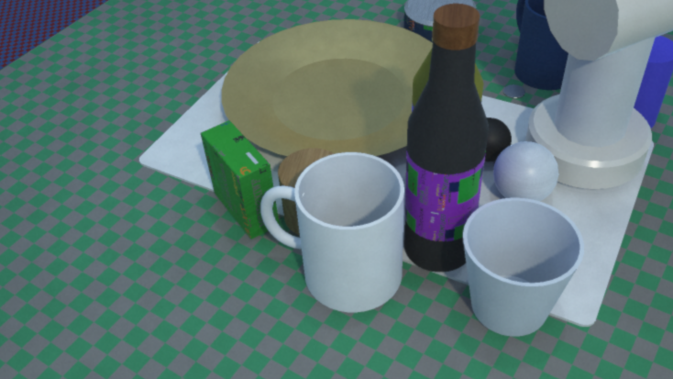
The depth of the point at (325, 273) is 56.2 cm.
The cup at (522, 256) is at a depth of 58.8 cm.
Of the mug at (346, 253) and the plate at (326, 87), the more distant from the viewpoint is the plate.
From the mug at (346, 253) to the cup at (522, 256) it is 15.3 cm.
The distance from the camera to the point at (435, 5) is 86.0 cm.
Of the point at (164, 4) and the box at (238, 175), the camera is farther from the point at (164, 4).
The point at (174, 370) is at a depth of 56.0 cm.
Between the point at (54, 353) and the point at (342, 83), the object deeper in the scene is the point at (342, 83).
